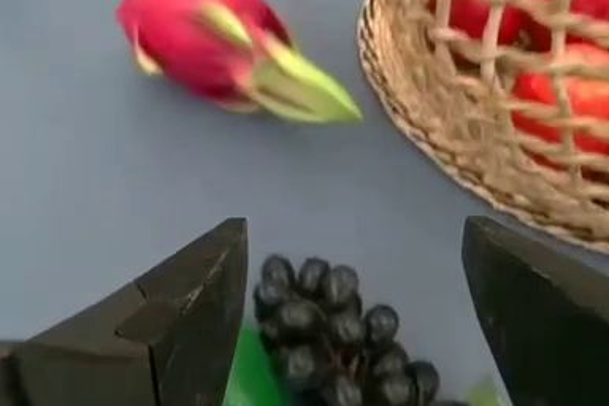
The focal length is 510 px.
Which way, left or right, is the wrong direction to pan the camera to centre the basket @ column 600, row 130?
A) right B) left
Answer: B) left
Turning the photo 90 degrees so its left edge becomes the bottom, would the dragon fruit @ column 210, row 37 be below or above the gripper?
A) below B) above
Answer: A) below
If you ran np.fliplr on the photo, which side would the dragon fruit @ column 210, row 37 appear on, left or right?
A) right B) left
Answer: A) right
